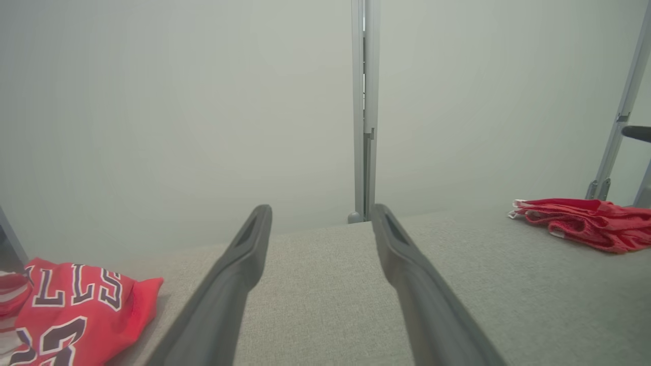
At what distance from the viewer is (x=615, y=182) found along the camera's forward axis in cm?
98.5

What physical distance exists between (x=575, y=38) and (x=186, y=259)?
4.074ft

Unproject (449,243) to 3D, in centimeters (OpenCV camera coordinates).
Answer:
(18.8, 10.2, 39.2)

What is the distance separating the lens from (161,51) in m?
0.574

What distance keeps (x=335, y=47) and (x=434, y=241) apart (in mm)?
528

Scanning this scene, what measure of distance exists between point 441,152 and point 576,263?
0.542 metres

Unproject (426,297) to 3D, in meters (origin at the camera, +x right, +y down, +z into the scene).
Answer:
(0.024, 0.029, 0.062)

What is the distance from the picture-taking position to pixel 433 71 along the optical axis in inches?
28.91

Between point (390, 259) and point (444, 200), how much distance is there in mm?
913

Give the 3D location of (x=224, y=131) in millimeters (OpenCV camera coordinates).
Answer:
(-266, -118, 664)

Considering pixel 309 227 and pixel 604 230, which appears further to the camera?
pixel 309 227

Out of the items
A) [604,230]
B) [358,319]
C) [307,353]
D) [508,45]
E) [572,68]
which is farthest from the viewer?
[572,68]

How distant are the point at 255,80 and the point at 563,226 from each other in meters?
0.683

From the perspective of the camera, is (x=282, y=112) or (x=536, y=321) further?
(x=282, y=112)

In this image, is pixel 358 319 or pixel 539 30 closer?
pixel 358 319

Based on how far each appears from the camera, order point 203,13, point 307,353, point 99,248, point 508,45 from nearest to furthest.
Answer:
1. point 307,353
2. point 203,13
3. point 99,248
4. point 508,45

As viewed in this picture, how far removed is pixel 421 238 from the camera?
0.414 meters

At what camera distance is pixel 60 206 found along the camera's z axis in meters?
0.621

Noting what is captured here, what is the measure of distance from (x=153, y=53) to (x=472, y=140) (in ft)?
3.040

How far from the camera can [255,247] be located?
8.3 cm

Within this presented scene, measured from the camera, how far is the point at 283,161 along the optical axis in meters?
0.726

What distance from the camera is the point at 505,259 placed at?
0.345 m

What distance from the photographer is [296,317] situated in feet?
0.895
